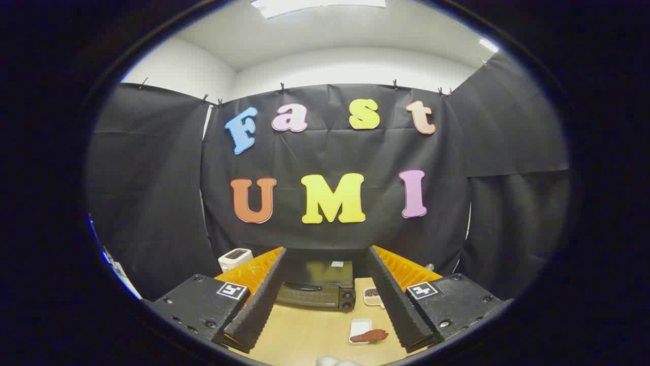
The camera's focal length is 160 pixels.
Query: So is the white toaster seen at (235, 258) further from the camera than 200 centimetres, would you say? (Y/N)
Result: N
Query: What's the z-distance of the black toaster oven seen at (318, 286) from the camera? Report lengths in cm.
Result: 48.1 centimetres
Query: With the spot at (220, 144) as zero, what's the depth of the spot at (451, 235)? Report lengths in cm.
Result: -16.7 centimetres
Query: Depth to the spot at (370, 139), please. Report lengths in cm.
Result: 91.4 centimetres
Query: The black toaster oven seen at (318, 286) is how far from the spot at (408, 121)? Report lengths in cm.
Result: 112.4 centimetres
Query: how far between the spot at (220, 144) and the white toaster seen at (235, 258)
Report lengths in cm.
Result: 87.8 centimetres
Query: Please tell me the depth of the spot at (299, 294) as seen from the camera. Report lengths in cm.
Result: 55.5 centimetres
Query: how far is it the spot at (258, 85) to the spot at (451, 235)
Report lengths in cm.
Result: 192.3 centimetres
